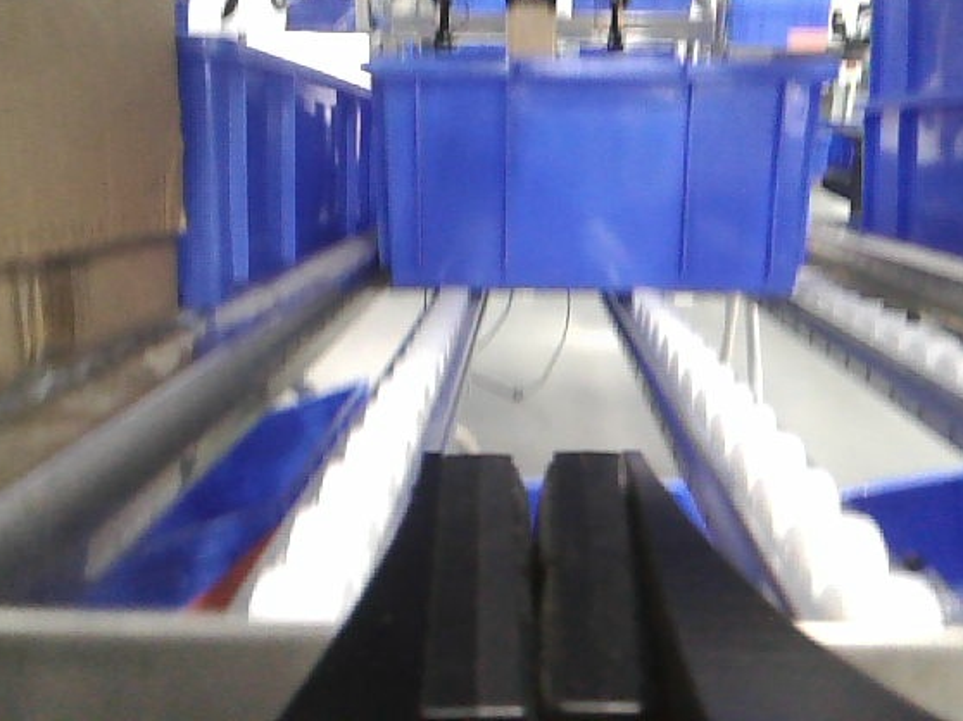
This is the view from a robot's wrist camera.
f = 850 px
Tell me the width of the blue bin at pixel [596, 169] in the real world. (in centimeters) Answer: About 17.2cm across.
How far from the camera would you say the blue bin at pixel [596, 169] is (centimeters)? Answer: The depth is 63.4cm.
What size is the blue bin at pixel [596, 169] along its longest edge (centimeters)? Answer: Around 32.1cm long.
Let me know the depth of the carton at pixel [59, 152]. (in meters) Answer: About 0.326m from the camera.
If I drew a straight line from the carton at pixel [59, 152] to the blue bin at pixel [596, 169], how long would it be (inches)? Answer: About 15.2in apart.
